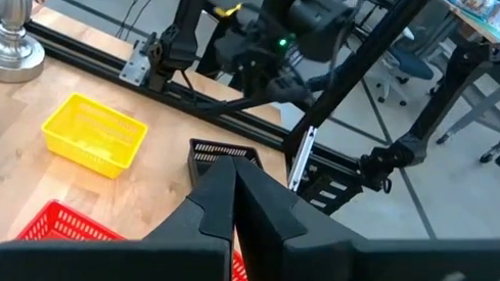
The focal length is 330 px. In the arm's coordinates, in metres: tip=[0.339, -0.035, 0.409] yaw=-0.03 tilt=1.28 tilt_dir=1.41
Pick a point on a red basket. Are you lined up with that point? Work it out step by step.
Red basket: at (59, 222)
Spot straight below the gripper: below the picture
Gap right in the picture ≈ -0.062 m
Gap up in the picture ≈ 0.193 m
Picture right, in the arm's axes = (cos(yaw), sin(yaw)) = (cos(-0.03), sin(-0.03)) = (1.000, -0.030)
Picture up, in the arm's axes = (-sin(yaw), cos(yaw)) = (0.030, 1.000)
Move = gap right · picture right + gap up · picture up = -0.062 · (1.000, -0.030) + 0.193 · (0.030, 1.000) = (-0.056, 0.195) m
Goal = tip + move = (0.339, -0.035) + (-0.056, 0.195) = (0.283, 0.160) m
Distance to move = √((-0.056)² + 0.195²) = 0.203 m
Lined up (within 0.02 m)? 0.203 ≥ 0.02, so no
